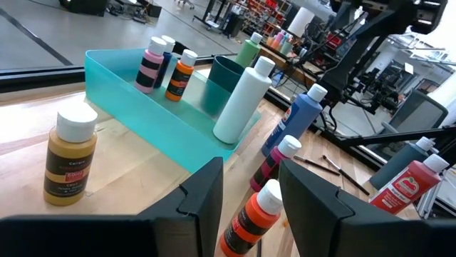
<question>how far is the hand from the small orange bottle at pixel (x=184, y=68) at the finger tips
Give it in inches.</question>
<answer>It measures 14.7 inches.</answer>
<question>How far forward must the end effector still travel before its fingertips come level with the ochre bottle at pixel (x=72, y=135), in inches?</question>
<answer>Roughly 3.0 inches ahead of the tips.</answer>
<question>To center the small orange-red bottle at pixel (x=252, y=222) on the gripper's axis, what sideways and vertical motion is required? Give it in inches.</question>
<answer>The gripper should go 0.5 inches right and 4.3 inches down.</answer>
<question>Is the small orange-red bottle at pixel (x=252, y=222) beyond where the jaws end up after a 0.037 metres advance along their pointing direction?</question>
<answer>yes</answer>
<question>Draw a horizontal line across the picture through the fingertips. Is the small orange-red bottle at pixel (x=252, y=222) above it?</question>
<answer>No.</answer>
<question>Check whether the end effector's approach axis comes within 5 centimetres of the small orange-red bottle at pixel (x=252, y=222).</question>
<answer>no</answer>
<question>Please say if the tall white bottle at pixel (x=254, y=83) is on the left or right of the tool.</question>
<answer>Right, I think.</answer>
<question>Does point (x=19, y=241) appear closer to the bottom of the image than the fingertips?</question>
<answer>Yes.</answer>
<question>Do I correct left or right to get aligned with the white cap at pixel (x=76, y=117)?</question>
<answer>The white cap at pixel (x=76, y=117)? left.</answer>
